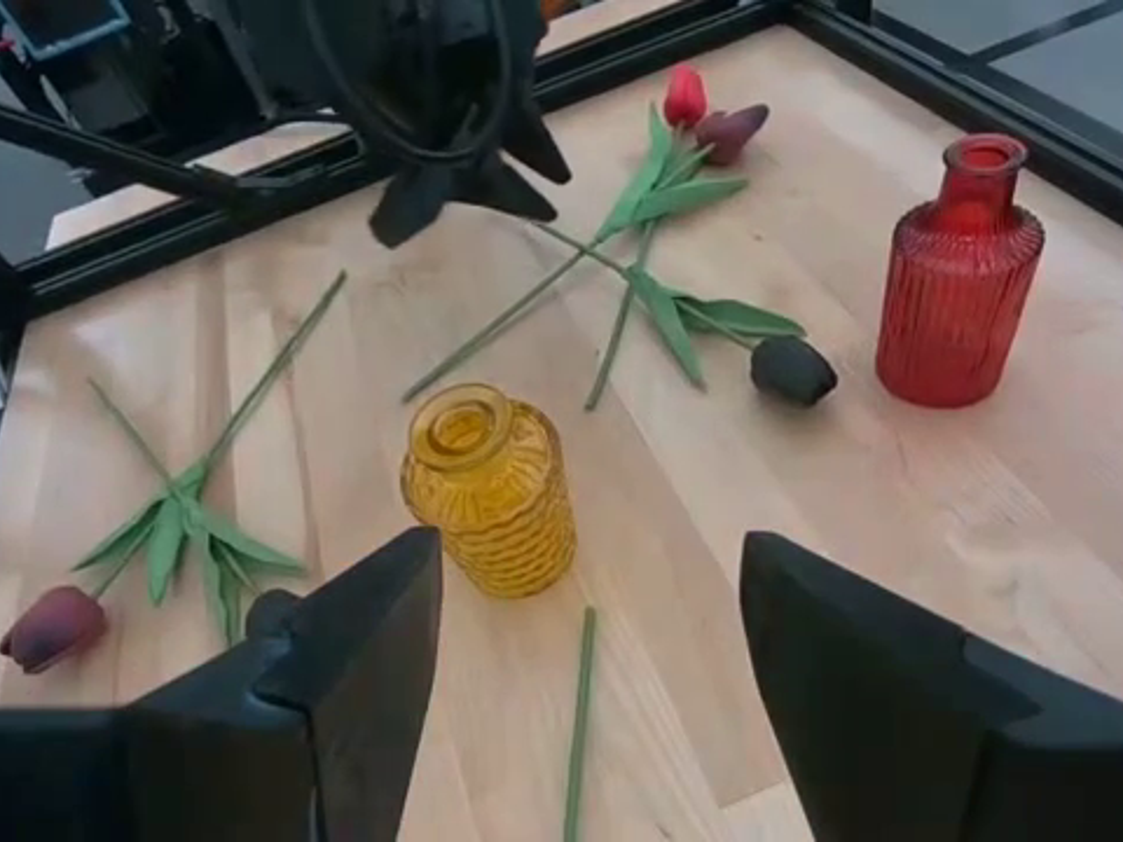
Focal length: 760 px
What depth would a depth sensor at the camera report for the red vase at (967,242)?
12.5 inches
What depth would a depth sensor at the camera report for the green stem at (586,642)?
13.6 inches
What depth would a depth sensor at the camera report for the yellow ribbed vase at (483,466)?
12.0 inches
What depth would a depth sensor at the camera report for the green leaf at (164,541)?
17.0 inches
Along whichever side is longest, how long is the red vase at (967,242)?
5.0 inches
